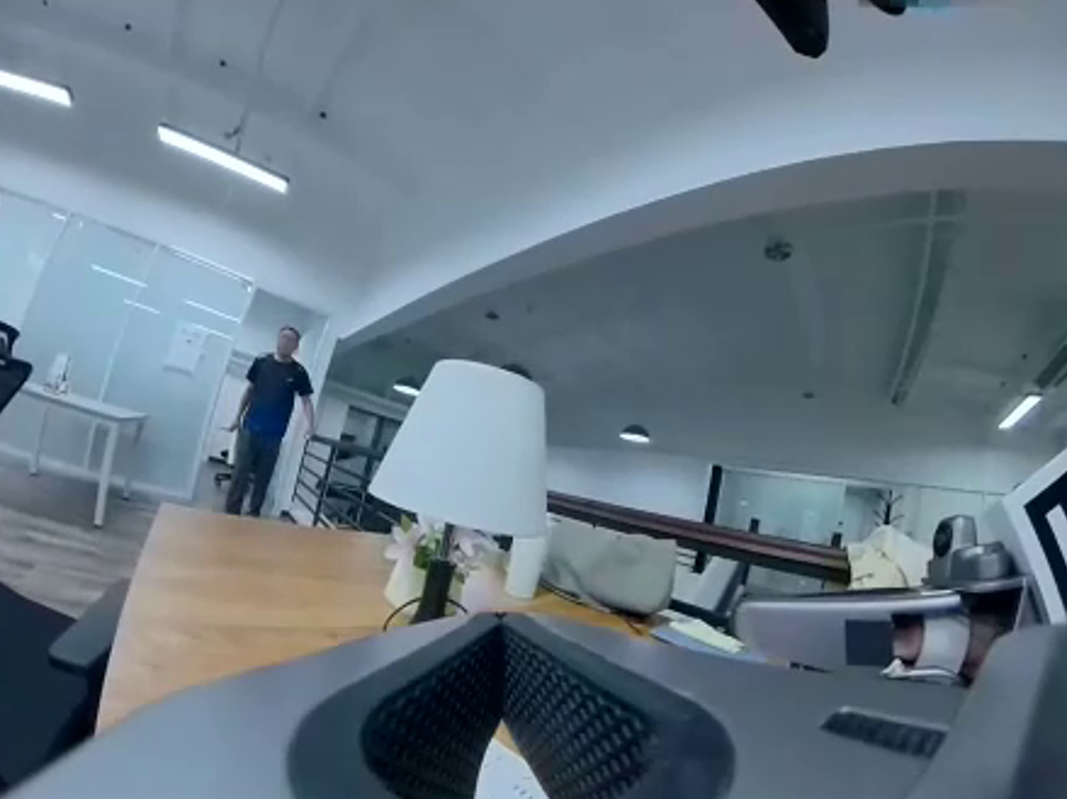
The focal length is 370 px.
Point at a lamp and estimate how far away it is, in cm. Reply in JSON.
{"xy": [467, 455], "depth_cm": 36.1}
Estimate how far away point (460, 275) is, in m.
2.213
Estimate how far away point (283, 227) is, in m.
3.353
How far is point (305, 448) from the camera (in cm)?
399.4
